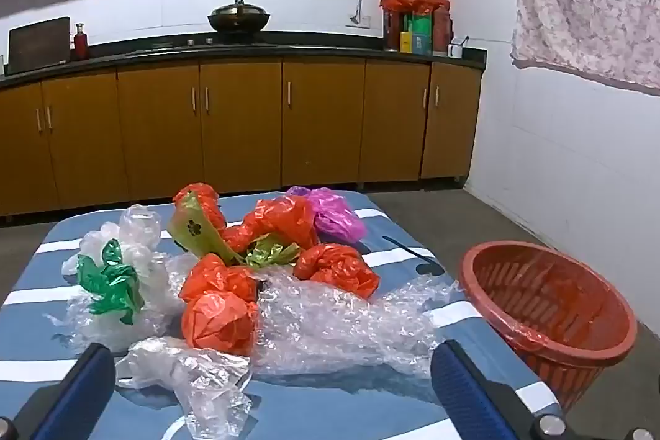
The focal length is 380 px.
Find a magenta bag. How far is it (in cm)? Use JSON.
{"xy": [338, 221], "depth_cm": 48.9}
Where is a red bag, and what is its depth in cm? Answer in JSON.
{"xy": [331, 263], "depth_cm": 38.1}
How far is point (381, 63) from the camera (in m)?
1.691
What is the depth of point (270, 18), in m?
1.964
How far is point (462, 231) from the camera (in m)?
1.655
